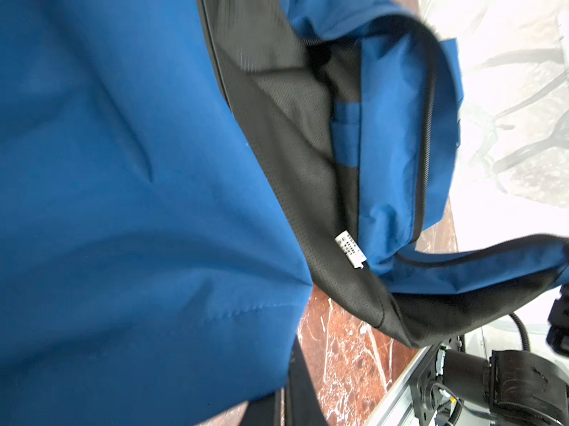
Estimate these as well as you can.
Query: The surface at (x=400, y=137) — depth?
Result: approximately 0.221 metres
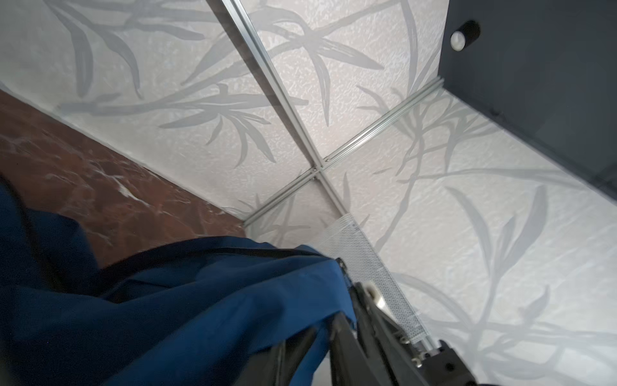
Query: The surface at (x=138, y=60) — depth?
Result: approximately 0.429 metres
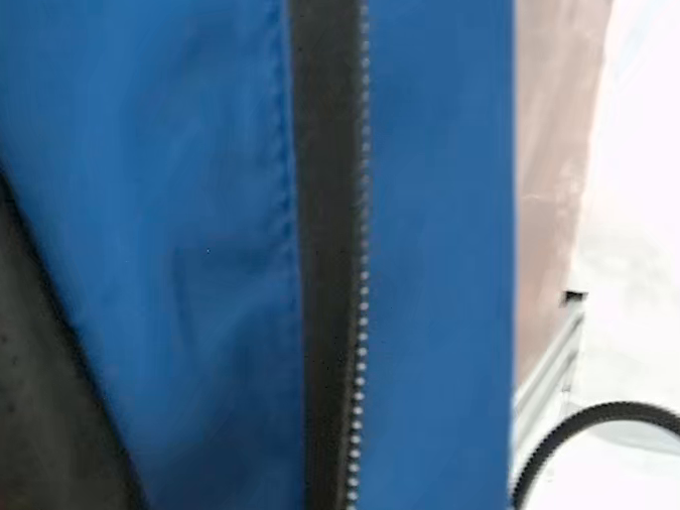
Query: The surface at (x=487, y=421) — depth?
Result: approximately 0.092 metres
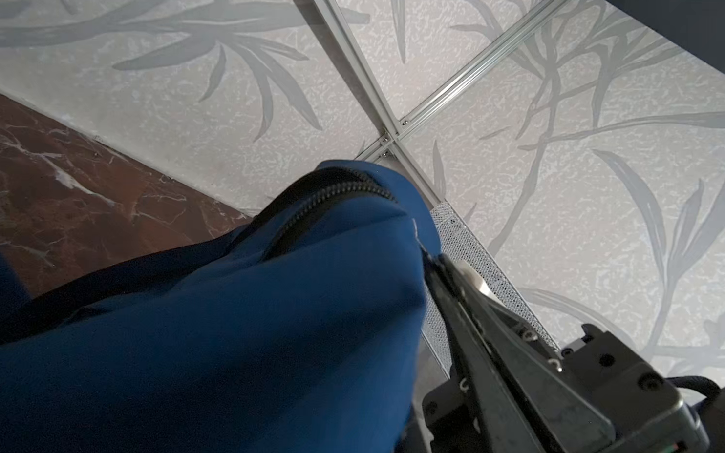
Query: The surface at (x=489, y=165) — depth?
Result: approximately 0.737 metres
